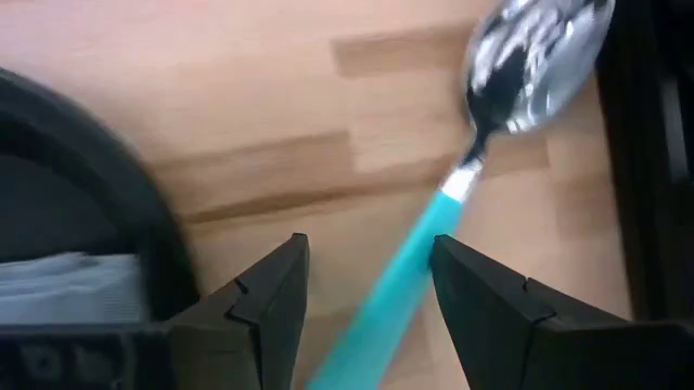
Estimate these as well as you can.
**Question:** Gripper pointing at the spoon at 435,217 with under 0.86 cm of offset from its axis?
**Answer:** No

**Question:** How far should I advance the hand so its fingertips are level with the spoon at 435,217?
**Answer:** 1.1 cm

